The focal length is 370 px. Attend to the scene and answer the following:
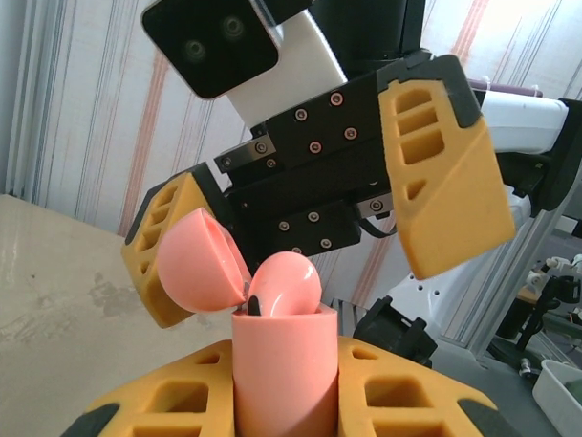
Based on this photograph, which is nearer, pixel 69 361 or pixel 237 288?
pixel 237 288

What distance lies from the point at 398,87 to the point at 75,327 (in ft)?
1.59

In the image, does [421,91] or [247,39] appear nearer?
[421,91]

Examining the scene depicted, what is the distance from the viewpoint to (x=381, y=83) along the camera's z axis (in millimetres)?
132

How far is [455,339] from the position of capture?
2.491ft

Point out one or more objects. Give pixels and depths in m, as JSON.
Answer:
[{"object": "salmon-pink rounded plastic charging case", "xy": [285, 376], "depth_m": 0.067}]

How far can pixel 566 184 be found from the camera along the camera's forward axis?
421mm

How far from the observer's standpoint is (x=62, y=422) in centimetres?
33.5

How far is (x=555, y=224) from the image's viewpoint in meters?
0.70

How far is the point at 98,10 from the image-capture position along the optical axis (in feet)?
2.33

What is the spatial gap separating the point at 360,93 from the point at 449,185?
0.07 metres

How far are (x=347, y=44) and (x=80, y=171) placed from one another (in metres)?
0.76

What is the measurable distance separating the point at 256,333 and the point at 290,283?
0.01m

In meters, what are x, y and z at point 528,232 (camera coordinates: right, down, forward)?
(0.446, 0.027, 0.707)

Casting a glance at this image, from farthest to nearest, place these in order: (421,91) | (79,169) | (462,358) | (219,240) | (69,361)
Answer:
(79,169)
(462,358)
(69,361)
(421,91)
(219,240)

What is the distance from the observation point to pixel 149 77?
0.73 meters

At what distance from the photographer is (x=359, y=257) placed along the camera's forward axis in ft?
2.49

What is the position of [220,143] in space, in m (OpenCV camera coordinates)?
(-0.142, -0.149, 0.743)
